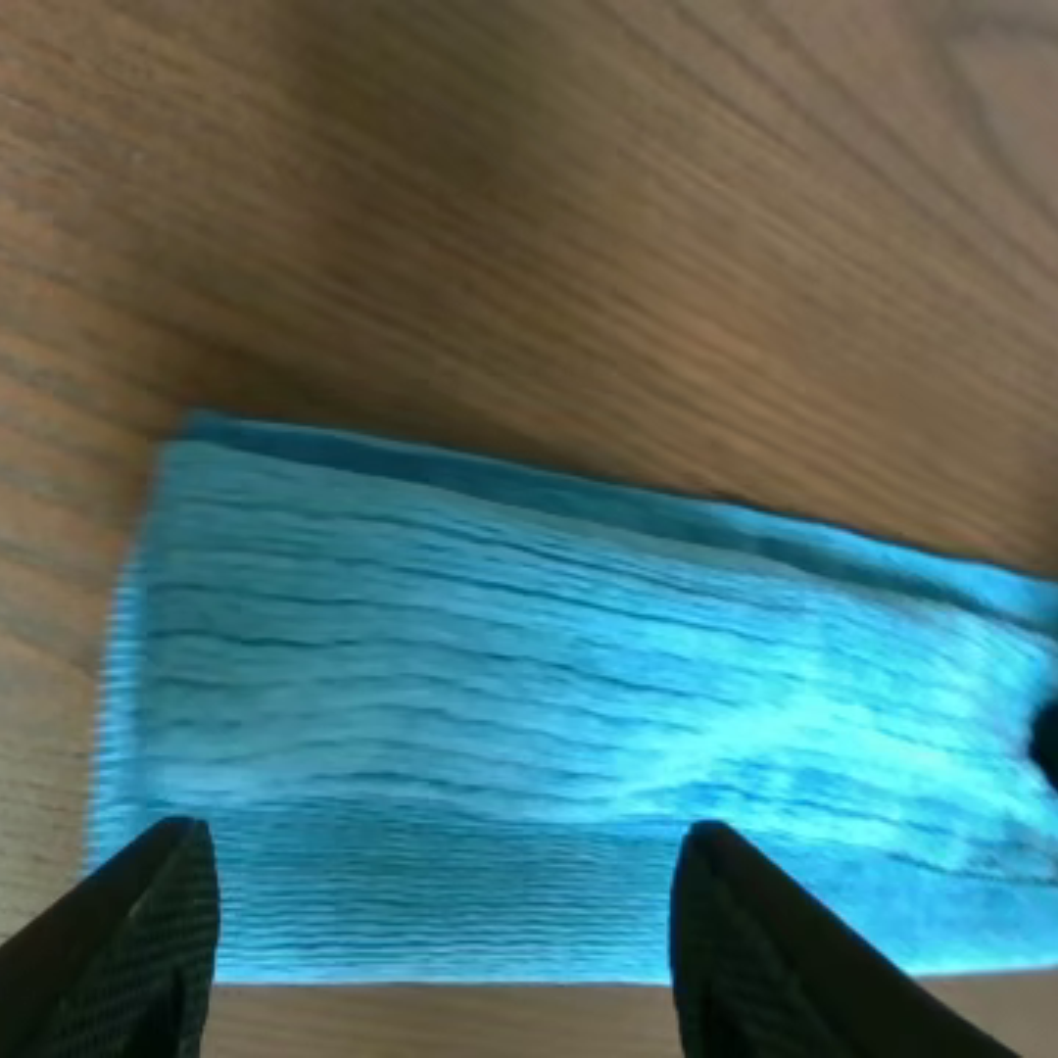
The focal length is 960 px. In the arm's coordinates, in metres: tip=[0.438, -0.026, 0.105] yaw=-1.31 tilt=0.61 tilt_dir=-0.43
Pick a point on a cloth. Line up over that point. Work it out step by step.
Cloth: at (477, 665)
Spot straight below the gripper: (214, 699)
Offset right in the image ≈ 0.058 m
Offset up in the image ≈ 0.004 m
Image right, in the arm's axes = (cos(yaw), sin(yaw)) = (cos(-1.31), sin(-1.31)) = (0.258, -0.966)
Image up, in the arm's axes = (-sin(yaw), cos(yaw)) = (0.966, 0.258)
Move = offset right × image right + offset up × image up = 0.058 × (0.258, -0.966) + 0.004 × (0.966, 0.258) = (0.019, -0.055) m
Goal = tip + move = (0.438, -0.026) + (0.019, -0.055) = (0.457, -0.081) m
Length of the move = √(0.019² + (-0.055)²) = 0.058 m
Lined up already (within 0.02 m)? 0.058 ≥ 0.02, so no
